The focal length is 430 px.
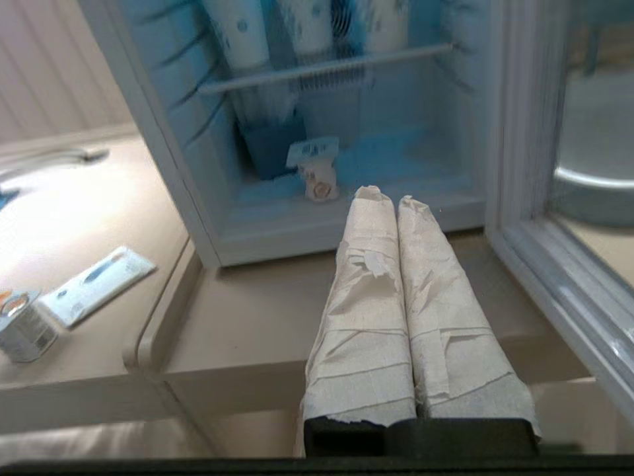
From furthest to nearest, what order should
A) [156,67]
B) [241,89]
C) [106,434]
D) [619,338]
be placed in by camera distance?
1. [106,434]
2. [241,89]
3. [156,67]
4. [619,338]

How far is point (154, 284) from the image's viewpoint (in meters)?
0.570

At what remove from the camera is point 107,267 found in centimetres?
61.5

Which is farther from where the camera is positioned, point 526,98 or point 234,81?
point 234,81

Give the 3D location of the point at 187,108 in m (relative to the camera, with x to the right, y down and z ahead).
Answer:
(-0.138, -0.139, 0.475)

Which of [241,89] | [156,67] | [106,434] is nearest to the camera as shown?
[156,67]

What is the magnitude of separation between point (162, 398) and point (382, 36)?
0.468 m

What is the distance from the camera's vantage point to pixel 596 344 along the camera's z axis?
30.6 centimetres

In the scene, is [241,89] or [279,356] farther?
[241,89]

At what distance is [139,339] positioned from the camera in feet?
1.510

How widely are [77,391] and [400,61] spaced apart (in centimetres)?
56.6

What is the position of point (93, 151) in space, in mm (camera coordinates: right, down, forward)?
(-499, -193, 1014)

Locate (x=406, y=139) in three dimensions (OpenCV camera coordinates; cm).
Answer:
(13.3, -14.5, 62.8)

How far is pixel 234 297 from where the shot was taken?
0.518 meters

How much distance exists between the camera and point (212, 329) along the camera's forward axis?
48.4cm

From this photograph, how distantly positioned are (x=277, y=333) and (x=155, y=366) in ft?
0.410

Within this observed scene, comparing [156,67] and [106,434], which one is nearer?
[156,67]

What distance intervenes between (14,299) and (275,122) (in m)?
0.360

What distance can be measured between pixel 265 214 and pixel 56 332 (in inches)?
11.02

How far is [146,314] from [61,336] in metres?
0.123

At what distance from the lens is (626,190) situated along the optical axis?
0.442 m

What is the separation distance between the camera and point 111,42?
39.1 centimetres

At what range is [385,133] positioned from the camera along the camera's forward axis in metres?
0.655
